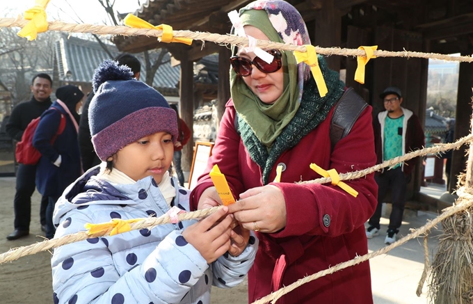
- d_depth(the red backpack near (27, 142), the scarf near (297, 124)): 2.1 m
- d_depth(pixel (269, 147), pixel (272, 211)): 0.3 m
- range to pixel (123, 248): 1.2 m
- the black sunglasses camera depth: 1.3 m
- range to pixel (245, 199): 1.1 m
